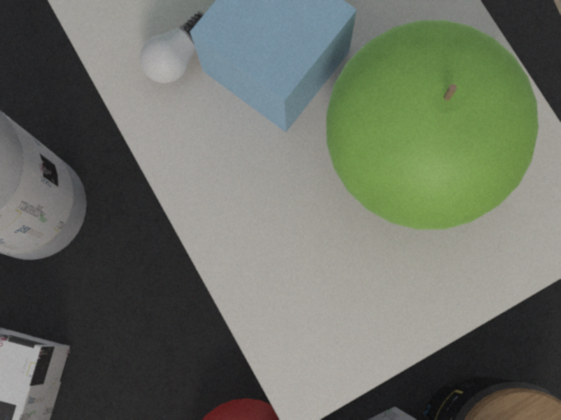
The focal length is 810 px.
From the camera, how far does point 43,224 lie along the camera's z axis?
576 millimetres

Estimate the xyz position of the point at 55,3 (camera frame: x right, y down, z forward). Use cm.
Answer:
(-10.0, -9.2, 35.9)

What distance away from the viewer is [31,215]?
1.792 feet

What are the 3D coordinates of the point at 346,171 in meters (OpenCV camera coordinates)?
(0.024, -0.014, 0.296)

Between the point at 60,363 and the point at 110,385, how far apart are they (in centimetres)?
4.3

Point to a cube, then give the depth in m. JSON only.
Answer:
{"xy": [274, 51], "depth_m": 0.306}

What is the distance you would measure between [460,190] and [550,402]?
265 millimetres

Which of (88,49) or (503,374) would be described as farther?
(503,374)

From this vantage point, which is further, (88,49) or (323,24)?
(88,49)

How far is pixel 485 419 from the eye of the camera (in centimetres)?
48.9

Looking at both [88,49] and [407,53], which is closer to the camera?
[407,53]

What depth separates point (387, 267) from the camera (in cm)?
33.7

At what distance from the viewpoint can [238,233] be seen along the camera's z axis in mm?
340

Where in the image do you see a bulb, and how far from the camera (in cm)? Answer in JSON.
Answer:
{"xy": [169, 52], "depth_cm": 33.4}

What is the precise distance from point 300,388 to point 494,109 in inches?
5.38

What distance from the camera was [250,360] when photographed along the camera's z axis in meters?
0.332

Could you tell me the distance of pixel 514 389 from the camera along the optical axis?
493mm

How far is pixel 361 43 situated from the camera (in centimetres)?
35.4

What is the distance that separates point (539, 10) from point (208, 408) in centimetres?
42.6
